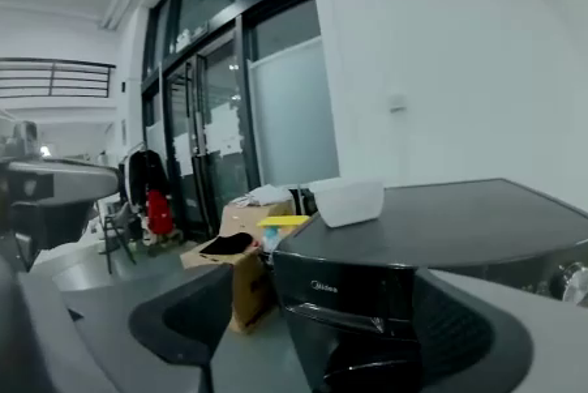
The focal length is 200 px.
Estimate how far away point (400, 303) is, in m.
0.237
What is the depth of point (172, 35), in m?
2.361
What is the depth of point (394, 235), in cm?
33.4
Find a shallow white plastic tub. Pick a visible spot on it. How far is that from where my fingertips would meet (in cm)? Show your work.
Where the fingertips would meet: pixel (311, 266), depth ≈ 10.7 cm
Shallow white plastic tub: pixel (351, 201), depth ≈ 40.9 cm
Forward = object depth - fingertip depth = 40.9 - 10.7 = 30.2 cm
Right of the fingertips ≈ 6.6 cm
Down from the fingertips ≈ 0.6 cm
Straight-line distance = √(forward² + right² + down²) = √(30.2² + 6.6² + 0.6²) = 30.9 cm
